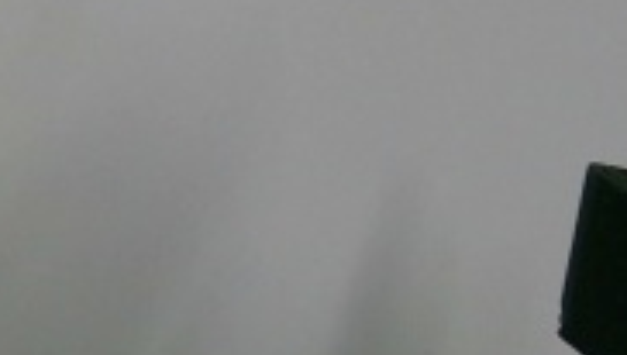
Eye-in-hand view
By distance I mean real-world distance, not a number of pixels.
From the point at (98,122) to the point at (273,187) it is 4.5 centimetres.
The estimated depth of the point at (546,253) from the camera is 17.9 centimetres.
Behind the point at (56,191), at a greater camera distance, sits the point at (87,39), by 2.4 centimetres.
